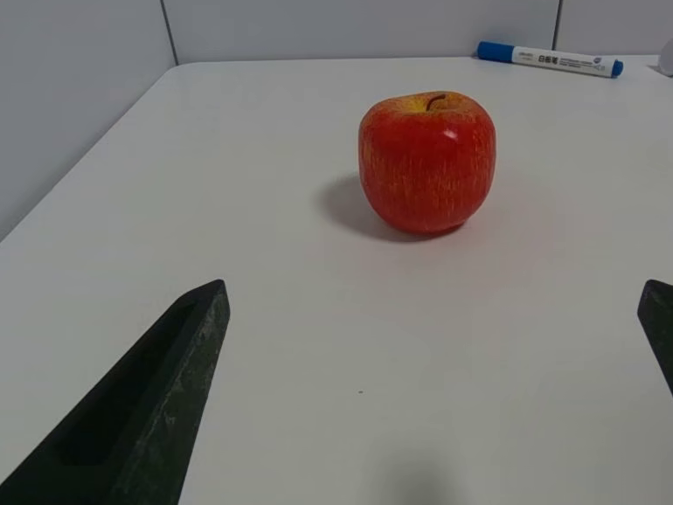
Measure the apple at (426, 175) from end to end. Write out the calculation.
True size ≈ 8.3 cm
Opposite edges: (426, 93), (426, 233)
Size in the image = 233 - 93 = 140 px
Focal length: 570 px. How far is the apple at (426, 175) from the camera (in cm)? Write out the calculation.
Depth = focal length × true size / size in the image = 570 × 8.3 / 140 = 33.8 cm
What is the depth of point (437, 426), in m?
0.26
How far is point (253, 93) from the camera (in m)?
0.54
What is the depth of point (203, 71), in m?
0.59
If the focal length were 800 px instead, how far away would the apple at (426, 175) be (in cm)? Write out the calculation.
Depth = focal length × true size / size in the image = 800 × 8.3 / 140 = 47.4 cm
